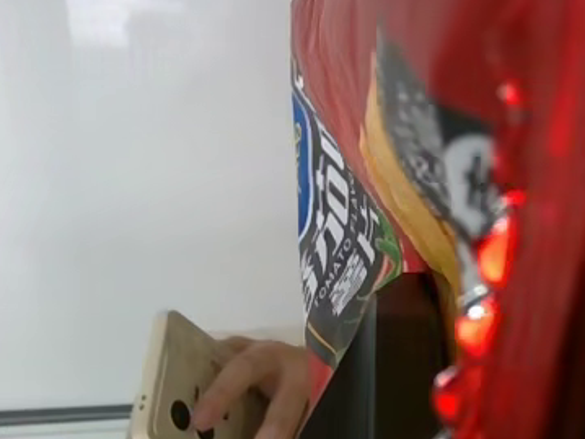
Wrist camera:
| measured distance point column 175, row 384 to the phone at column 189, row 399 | 13 mm |
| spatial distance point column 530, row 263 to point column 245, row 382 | 326 mm |
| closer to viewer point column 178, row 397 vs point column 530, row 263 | point column 530, row 263 |
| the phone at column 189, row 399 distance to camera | 340 mm |
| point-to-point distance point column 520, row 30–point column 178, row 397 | 306 mm |
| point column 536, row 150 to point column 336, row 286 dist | 79 mm |
